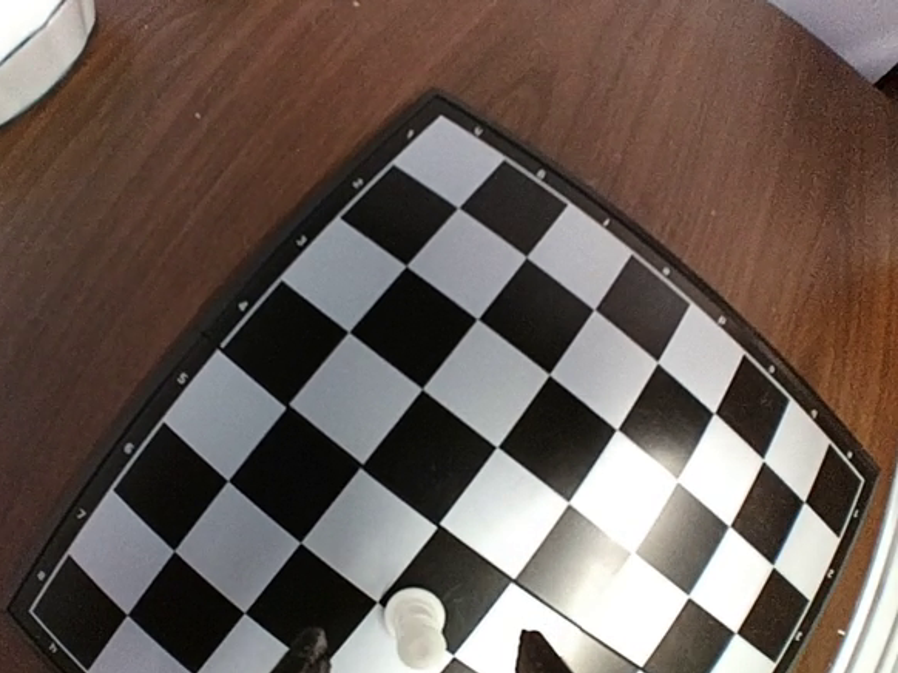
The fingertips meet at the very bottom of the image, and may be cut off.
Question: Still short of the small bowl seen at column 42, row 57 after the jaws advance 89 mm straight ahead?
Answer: yep

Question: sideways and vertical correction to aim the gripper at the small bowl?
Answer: Move 195 mm left and 165 mm up to align with the small bowl.

